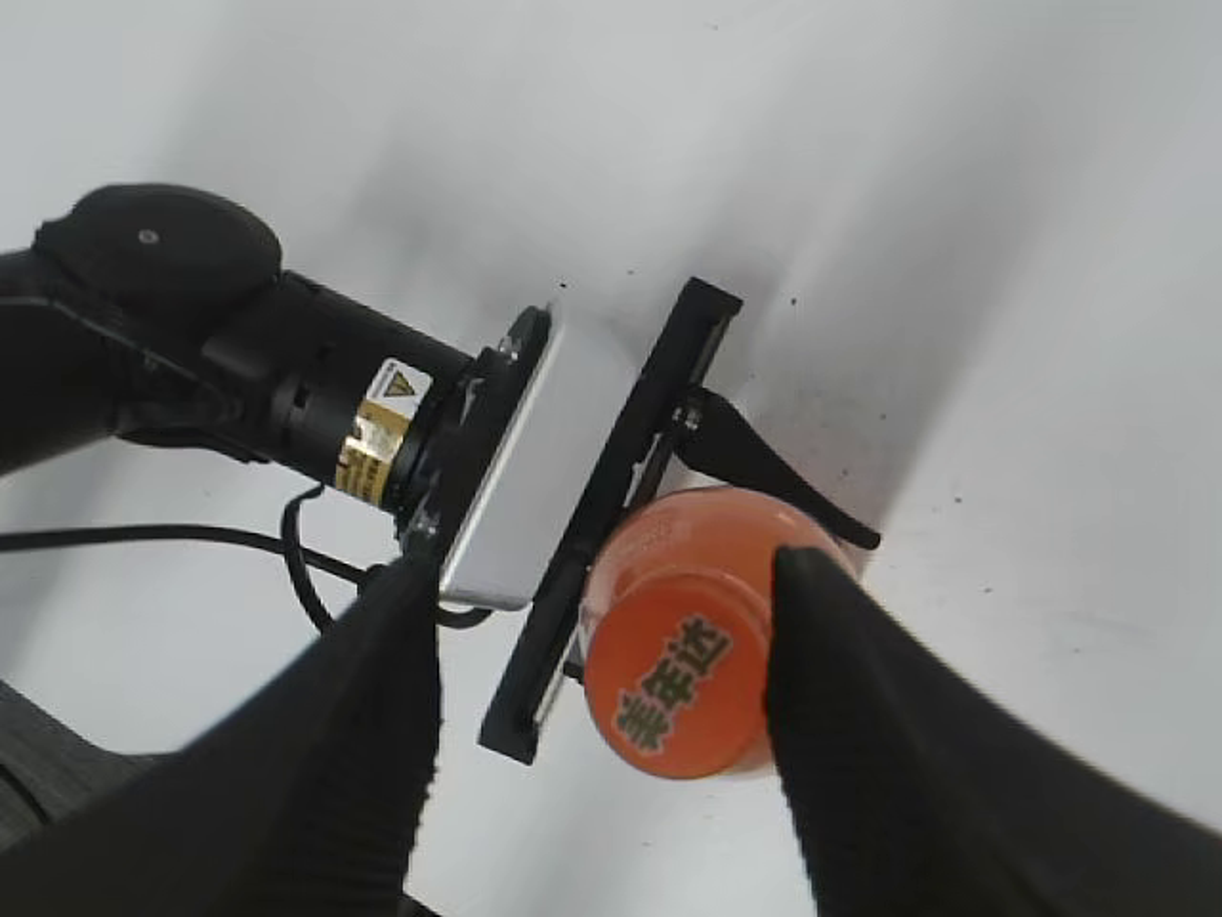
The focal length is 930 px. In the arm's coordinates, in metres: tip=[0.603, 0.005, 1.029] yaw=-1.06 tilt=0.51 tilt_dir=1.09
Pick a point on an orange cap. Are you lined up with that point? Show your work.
Orange cap: pixel (676, 667)
Spot straight below the gripper: (645, 590)
Offset right in the picture ≈ 0.005 m
Offset up in the picture ≈ -0.011 m
Picture right, in the arm's axes = (cos(yaw), sin(yaw)) = (cos(-1.06), sin(-1.06)) = (0.489, -0.872)
Picture up, in the arm's axes = (-sin(yaw), cos(yaw)) = (0.872, 0.489)
Move = offset right · picture right + offset up · picture up = 0.005 · (0.489, -0.872) + (-0.011) · (0.872, 0.489) = (-0.007, -0.010) m
Target = tip + move = (0.603, 0.005) + (-0.007, -0.010) = (0.596, -0.005) m
Distance to move = √((-0.007)² + (-0.010)²) = 0.012 m
Lined up (within 0.02 m)? 0.012 < 0.02, so yes
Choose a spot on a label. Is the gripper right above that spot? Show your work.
Label: pixel (396, 392)
Spot straight below the gripper: (645, 590)
Offset right in the picture ≈ -0.098 m
Offset up in the picture ≈ 0.034 m
Picture right, in the arm's axes = (cos(yaw), sin(yaw)) = (cos(-1.06), sin(-1.06)) = (0.489, -0.872)
Picture up, in the arm's axes = (-sin(yaw), cos(yaw)) = (0.872, 0.489)
Move = offset right · picture right + offset up · picture up = -0.098 · (0.489, -0.872) + 0.034 · (0.872, 0.489) = (-0.018, 0.102) m
Target = tip + move = (0.603, 0.005) + (-0.018, 0.102) = (0.585, 0.107) m
Distance to move = √((-0.018)² + 0.102²) = 0.104 m
Lined up (within 0.02 m)? 0.104 ≥ 0.02, so no
